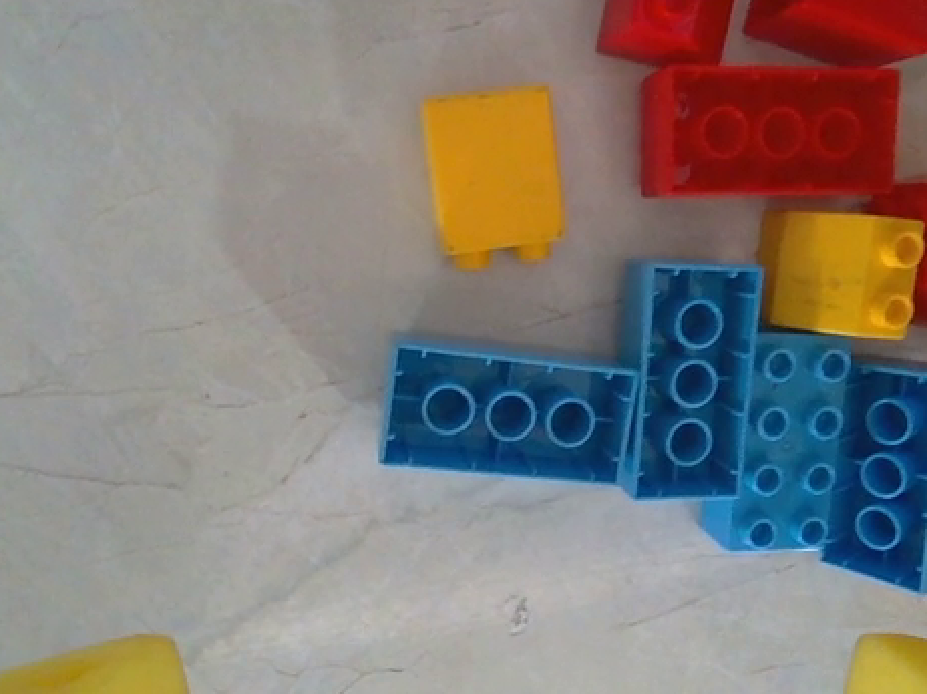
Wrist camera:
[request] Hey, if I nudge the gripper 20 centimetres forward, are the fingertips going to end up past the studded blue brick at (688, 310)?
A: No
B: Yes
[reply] B
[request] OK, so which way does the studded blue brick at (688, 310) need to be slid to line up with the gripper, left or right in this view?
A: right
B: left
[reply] B
